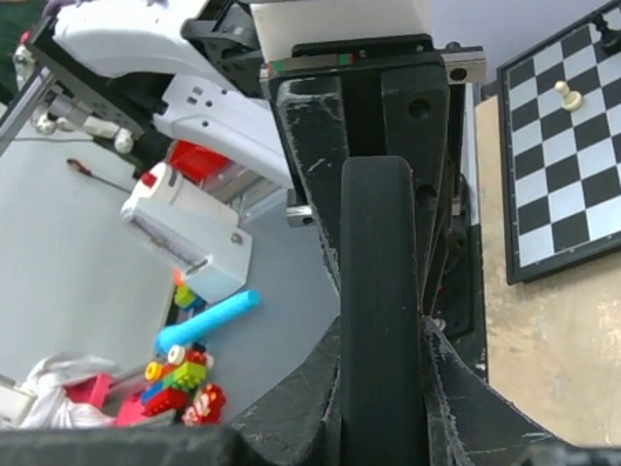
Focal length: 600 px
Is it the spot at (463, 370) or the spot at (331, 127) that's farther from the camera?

the spot at (331, 127)

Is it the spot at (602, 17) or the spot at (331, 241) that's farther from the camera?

the spot at (602, 17)

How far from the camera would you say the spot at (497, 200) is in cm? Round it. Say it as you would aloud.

sixty-four centimetres

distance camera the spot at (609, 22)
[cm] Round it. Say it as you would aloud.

sixty-one centimetres

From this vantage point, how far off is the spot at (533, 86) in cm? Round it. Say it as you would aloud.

sixty-six centimetres

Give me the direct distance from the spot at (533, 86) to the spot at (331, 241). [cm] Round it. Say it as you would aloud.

fifty-three centimetres

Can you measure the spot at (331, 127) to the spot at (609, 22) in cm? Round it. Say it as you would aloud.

fifty-five centimetres

